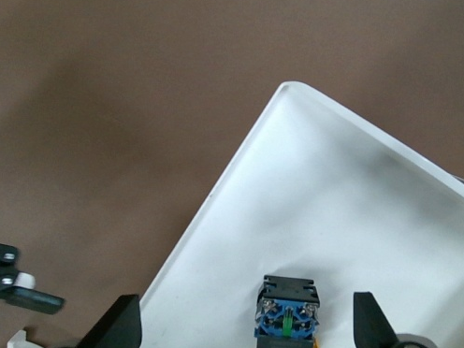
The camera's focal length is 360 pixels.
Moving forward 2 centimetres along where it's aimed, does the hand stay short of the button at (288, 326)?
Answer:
yes
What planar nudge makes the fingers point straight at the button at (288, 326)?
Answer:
2.1 centimetres to the right and 3.5 centimetres down to line up with the button at (288, 326).
